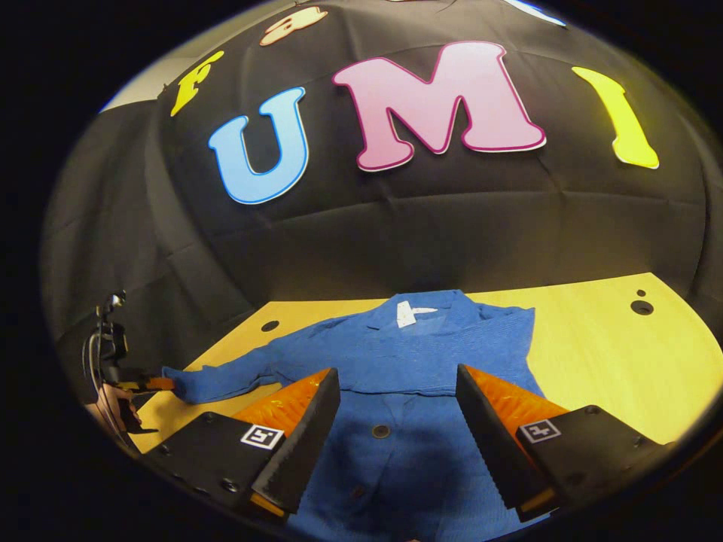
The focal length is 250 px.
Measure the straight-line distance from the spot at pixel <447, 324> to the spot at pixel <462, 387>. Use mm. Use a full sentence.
The vector from the spot at pixel <447, 324> to the spot at pixel <462, 387> has a length of 282 mm.
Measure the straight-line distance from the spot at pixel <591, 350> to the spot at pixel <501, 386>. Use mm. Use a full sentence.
The vector from the spot at pixel <591, 350> to the spot at pixel <501, 386> has a length of 247 mm.
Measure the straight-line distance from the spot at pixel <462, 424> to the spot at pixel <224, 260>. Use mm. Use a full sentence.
The vector from the spot at pixel <462, 424> to the spot at pixel <224, 260> has a length of 802 mm.
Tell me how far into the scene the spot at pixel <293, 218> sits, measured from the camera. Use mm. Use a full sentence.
The spot at pixel <293, 218> appears at a camera distance of 537 mm.
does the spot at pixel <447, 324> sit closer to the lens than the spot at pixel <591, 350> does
No
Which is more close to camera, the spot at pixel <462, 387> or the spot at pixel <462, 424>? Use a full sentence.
The spot at pixel <462, 387> and the spot at pixel <462, 424> differ in depth, and the closer of them is the spot at pixel <462, 387>.
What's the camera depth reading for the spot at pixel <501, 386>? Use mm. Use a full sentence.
The spot at pixel <501, 386> lies at roughly 97 mm from the camera.
